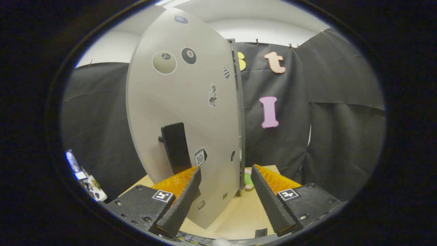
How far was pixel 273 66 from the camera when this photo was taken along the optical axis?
2.616ft

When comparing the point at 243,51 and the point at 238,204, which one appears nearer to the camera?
the point at 238,204

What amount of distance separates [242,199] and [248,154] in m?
0.557

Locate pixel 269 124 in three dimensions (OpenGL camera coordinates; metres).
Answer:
(0.420, 0.002, -0.912)

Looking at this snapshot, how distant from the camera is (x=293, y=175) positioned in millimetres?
918

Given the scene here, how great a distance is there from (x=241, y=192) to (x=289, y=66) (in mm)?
1249

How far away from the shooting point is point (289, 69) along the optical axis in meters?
0.756

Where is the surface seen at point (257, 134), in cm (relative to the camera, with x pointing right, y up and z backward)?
(32.5, -11.5, -95.6)

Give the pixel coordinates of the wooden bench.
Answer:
[235, 218]

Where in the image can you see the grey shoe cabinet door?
(184,102)

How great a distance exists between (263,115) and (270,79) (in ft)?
1.254

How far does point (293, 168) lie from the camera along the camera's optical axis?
0.910m

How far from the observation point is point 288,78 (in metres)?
0.780

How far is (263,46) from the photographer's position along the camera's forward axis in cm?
76.6

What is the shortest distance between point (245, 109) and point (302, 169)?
39.18 inches

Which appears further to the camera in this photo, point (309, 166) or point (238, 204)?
point (309, 166)

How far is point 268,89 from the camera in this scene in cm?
86.1

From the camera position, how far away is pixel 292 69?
74.8 cm
